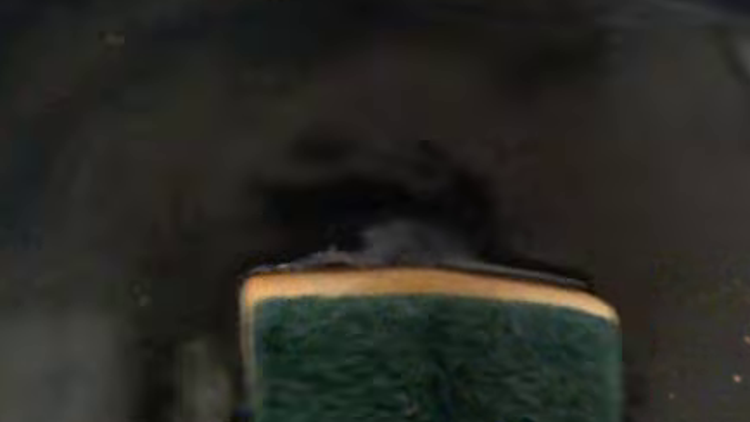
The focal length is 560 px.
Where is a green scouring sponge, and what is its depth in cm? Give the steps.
Position in the image: (438, 393)
Edges: (252, 412), (620, 414)
Apparent size = sqrt((620 - 252)**2 + (414 - 412)**2) = 368 px
Actual size ~ 5.4 cm
Depth = focal length * actual size / apparent size = 560 * 5.4 / 368 = 8.2 cm
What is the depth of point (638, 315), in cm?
10.5
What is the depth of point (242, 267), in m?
0.10
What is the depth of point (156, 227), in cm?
9.4
